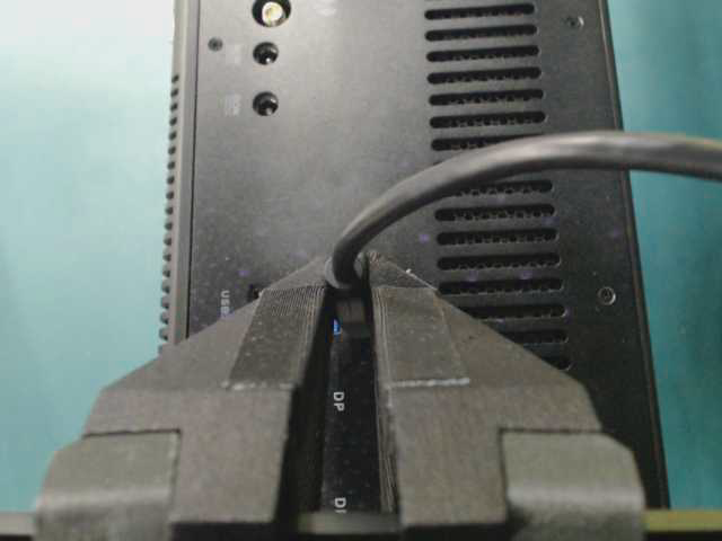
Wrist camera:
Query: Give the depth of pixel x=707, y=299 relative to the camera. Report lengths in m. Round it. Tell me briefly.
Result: The camera sees pixel x=707, y=299 at a depth of 0.32 metres.
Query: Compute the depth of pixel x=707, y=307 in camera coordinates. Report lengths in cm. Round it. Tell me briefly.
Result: Looking through the camera, pixel x=707, y=307 is about 32 centimetres away.
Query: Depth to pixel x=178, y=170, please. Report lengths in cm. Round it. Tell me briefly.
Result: Pixel x=178, y=170 is at a depth of 18 centimetres.
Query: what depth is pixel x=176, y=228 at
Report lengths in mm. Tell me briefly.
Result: Pixel x=176, y=228 is at a depth of 176 millimetres.
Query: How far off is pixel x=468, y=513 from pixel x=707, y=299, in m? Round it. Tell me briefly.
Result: The 3D distance between pixel x=707, y=299 and pixel x=468, y=513 comes to 0.29 metres.
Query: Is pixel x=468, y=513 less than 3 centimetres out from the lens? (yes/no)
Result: no
